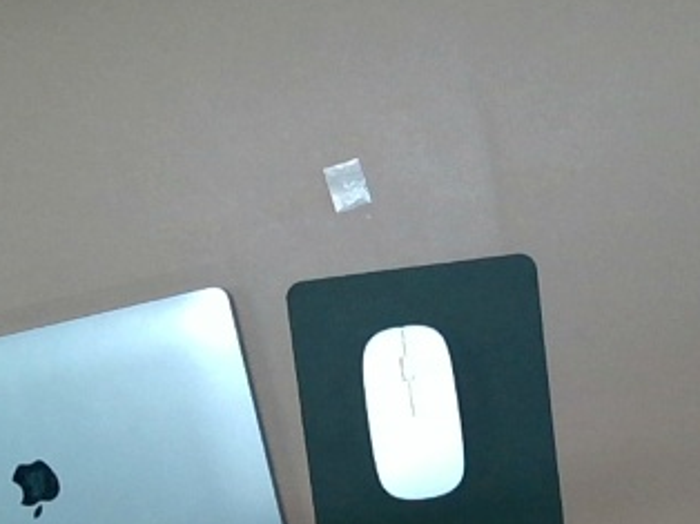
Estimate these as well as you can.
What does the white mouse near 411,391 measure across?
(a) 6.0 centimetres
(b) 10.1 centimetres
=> a
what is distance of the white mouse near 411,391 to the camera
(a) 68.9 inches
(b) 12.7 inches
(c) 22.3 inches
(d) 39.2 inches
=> c
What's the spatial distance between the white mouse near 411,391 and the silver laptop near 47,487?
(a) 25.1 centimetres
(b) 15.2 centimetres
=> a
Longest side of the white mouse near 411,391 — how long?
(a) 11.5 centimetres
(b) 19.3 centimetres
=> a
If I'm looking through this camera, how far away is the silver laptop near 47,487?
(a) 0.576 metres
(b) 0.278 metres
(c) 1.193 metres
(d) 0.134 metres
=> a
